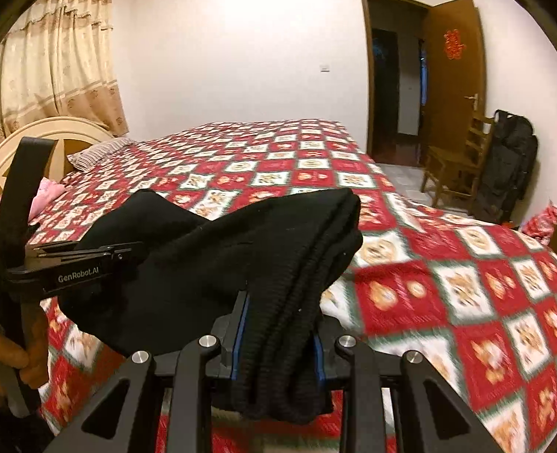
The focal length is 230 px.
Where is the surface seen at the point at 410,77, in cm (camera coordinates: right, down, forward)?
(231.2, -265.0, 283.1)

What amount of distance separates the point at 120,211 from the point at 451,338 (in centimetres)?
34.2

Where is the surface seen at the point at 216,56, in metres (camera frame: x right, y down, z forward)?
(-0.599, -1.709, 1.727)

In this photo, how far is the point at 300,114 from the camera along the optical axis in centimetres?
208.8

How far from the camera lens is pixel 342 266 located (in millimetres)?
114

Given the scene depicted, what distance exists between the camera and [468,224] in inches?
13.49

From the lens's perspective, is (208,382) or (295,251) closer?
(208,382)

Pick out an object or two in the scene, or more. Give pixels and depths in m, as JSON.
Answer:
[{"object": "bedspread", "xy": [437, 280], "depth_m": 0.209}]

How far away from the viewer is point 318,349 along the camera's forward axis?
74mm

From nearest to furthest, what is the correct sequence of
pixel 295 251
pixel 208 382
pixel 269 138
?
pixel 208 382 < pixel 295 251 < pixel 269 138

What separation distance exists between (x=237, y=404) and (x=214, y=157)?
2.449ft

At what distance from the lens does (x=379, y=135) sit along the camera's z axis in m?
3.314

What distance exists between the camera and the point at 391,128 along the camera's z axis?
11.064ft

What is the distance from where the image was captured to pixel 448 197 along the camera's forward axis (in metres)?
1.549

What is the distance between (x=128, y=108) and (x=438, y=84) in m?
3.298

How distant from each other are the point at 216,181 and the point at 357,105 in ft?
6.841

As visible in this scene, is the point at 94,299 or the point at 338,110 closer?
the point at 94,299

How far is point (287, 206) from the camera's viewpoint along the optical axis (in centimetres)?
13.6
